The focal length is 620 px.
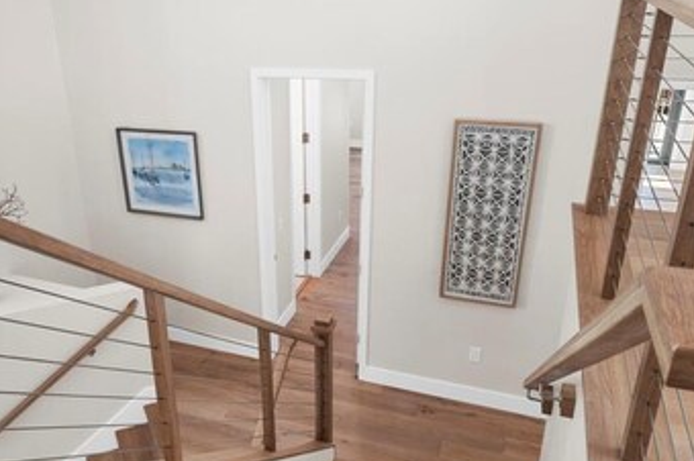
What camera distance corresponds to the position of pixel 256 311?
4.74m

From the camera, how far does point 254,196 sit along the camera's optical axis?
4.41 m

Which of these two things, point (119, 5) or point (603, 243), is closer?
point (603, 243)

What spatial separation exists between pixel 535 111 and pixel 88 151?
3.17m

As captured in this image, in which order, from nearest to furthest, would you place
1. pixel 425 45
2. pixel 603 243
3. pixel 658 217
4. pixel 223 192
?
pixel 603 243, pixel 658 217, pixel 425 45, pixel 223 192

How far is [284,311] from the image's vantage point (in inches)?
205

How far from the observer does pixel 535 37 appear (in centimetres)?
353

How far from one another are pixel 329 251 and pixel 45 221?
9.58ft

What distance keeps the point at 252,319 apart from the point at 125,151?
2640 millimetres

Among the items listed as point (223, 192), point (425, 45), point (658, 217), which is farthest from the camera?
point (223, 192)

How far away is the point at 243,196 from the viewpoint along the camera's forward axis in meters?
4.44

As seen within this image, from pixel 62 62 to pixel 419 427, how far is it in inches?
142

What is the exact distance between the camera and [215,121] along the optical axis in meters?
4.24

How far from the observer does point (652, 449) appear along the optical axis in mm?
1515

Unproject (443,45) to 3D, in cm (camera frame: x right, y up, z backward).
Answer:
(53, 105, -368)

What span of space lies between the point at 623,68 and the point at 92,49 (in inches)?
134

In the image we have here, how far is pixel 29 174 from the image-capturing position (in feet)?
13.7

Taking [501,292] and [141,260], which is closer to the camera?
[501,292]

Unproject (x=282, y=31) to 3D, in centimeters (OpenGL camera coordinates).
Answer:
(-42, 124, -389)

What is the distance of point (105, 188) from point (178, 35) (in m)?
1.39

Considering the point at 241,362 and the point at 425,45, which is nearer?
the point at 425,45

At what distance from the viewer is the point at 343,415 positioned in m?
4.31

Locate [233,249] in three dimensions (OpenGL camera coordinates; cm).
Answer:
(-87, -15, -464)
